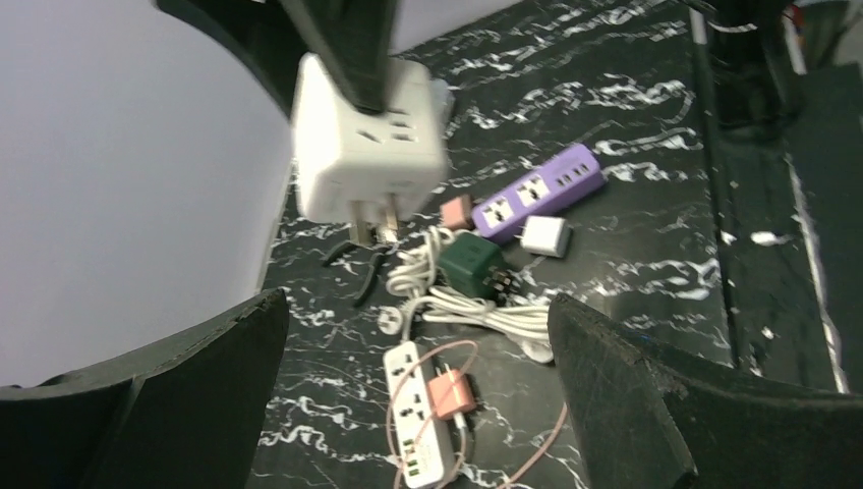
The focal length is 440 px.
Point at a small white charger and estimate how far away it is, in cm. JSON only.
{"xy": [372, 165], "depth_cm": 17.1}
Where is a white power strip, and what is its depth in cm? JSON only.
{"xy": [426, 455], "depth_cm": 46.9}
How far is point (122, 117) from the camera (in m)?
0.677
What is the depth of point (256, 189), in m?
0.862
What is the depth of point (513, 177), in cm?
59.3
